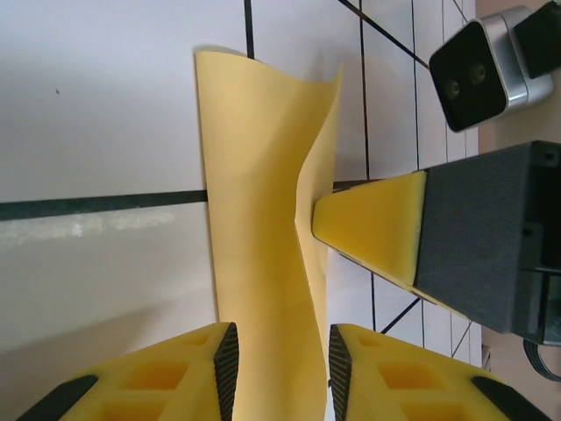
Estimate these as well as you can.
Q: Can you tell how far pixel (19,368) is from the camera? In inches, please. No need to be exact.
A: 3 in
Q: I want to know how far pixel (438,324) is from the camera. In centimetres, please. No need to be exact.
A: 34 cm
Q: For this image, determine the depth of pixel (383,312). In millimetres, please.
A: 231 mm
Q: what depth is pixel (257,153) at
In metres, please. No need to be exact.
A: 0.13 m
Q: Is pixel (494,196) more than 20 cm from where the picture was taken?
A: no
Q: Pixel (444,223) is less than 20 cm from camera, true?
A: yes
